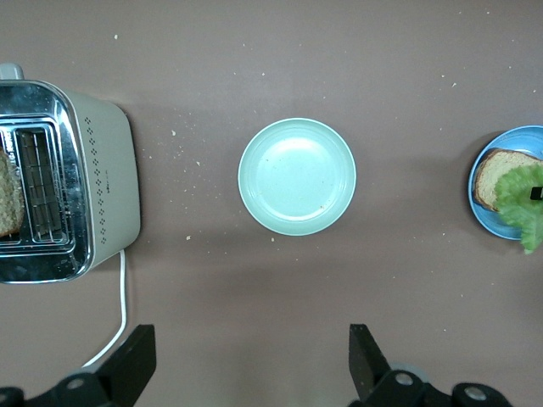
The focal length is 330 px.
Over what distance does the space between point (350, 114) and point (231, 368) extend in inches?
20.51

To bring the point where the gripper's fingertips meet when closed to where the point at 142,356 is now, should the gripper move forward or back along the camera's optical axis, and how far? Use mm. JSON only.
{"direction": "back", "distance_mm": 28}

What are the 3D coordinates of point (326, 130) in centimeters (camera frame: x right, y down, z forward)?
(8.5, -12.7, 54.0)

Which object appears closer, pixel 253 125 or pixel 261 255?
pixel 253 125

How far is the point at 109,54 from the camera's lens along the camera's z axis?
0.538 metres

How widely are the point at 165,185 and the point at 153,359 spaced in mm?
458

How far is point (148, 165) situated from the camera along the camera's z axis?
0.568 m

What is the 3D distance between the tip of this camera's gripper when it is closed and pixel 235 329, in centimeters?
48.9

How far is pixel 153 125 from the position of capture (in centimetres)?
55.7

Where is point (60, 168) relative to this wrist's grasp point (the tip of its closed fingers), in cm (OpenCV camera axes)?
(-24.4, -10.8, 22.3)

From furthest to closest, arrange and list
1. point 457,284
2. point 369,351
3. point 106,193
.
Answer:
point 457,284 → point 106,193 → point 369,351

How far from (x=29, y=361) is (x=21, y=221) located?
0.388 metres

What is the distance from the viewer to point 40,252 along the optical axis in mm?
403

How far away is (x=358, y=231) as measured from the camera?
23.28 inches

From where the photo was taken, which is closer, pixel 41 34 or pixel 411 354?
pixel 41 34

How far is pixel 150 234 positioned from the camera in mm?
587

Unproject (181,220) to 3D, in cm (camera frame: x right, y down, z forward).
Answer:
(-16.6, 2.3, 58.4)

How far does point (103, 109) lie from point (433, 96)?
525 mm

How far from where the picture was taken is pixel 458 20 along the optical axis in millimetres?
536

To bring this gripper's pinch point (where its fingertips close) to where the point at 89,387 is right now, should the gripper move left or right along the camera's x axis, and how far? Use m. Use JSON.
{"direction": "left", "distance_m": 0.047}

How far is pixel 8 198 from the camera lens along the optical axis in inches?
15.49

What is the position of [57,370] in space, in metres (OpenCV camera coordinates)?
(-0.418, 0.314, 0.626)

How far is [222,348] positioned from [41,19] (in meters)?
0.644

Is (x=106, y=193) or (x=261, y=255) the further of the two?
(x=261, y=255)

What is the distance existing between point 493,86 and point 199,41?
1.639 feet

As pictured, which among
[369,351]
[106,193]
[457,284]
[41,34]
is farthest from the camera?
[457,284]

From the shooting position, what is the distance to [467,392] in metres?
0.096
